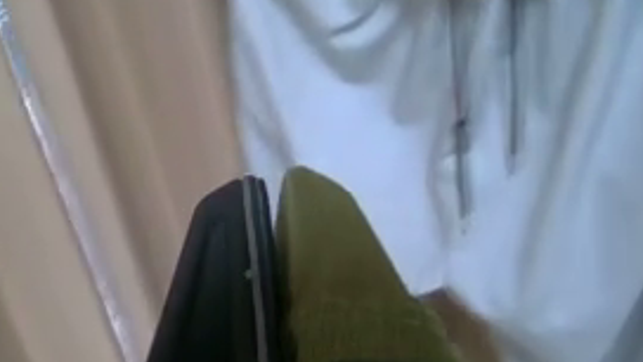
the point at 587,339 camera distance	0.81 metres
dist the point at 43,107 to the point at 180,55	0.15 metres
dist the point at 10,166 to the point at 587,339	0.63 metres
